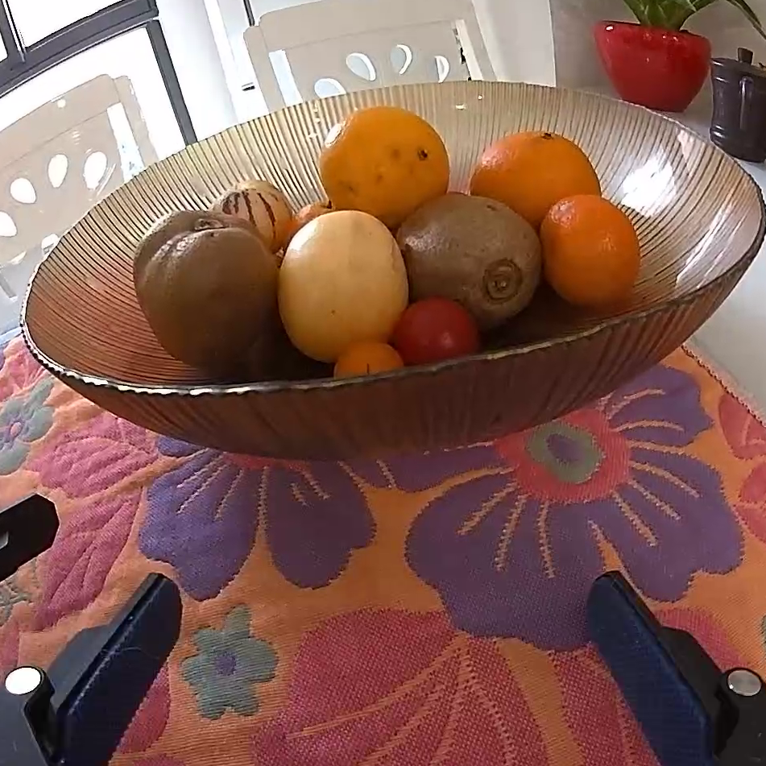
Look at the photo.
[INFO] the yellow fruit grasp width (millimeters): 44
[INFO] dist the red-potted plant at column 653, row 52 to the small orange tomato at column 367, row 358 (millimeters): 582
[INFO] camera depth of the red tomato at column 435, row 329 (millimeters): 155
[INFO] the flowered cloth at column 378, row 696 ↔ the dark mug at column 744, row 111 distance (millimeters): 520
